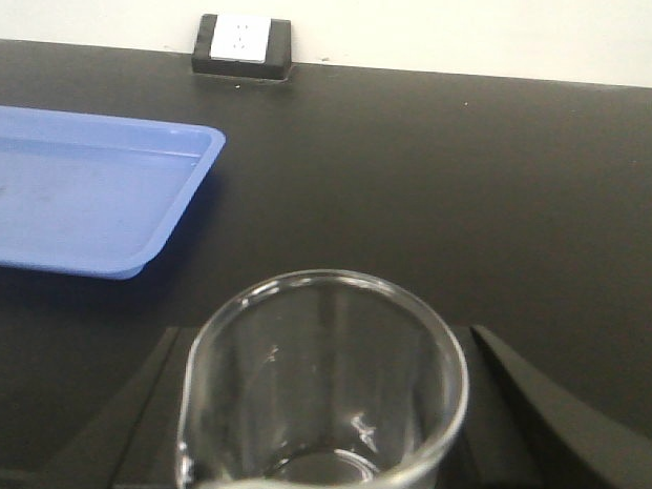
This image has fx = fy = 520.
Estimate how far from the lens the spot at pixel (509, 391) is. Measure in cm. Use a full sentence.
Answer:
From where the picture was taken, the spot at pixel (509, 391) is about 9.1 cm away.
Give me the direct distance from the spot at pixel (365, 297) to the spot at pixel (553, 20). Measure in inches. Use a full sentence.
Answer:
The straight-line distance between the spot at pixel (365, 297) and the spot at pixel (553, 20) is 33.3 in.
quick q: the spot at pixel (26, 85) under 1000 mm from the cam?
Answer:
yes
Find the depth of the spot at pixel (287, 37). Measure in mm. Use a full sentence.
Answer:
The spot at pixel (287, 37) appears at a camera distance of 826 mm.
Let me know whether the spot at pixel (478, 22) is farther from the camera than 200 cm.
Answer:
no
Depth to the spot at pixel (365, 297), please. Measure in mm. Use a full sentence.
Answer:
In this image, the depth of the spot at pixel (365, 297) is roughly 120 mm.
